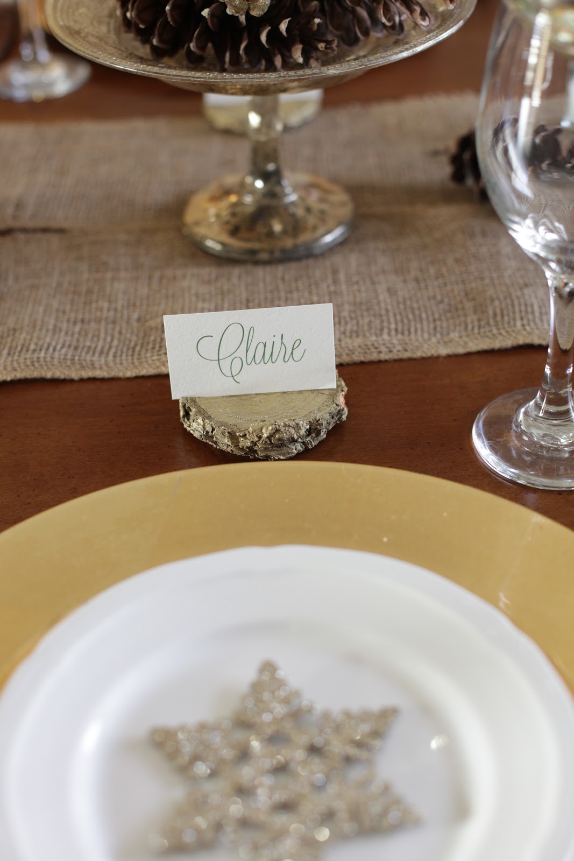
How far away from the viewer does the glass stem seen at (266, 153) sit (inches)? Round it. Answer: ~31 inches
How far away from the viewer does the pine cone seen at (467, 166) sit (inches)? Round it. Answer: ~33 inches
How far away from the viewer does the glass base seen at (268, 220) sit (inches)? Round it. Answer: ~31 inches
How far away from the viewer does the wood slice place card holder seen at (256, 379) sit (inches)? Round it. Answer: ~26 inches
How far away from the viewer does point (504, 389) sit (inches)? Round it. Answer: ~27 inches
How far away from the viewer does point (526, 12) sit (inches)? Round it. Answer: ~21 inches
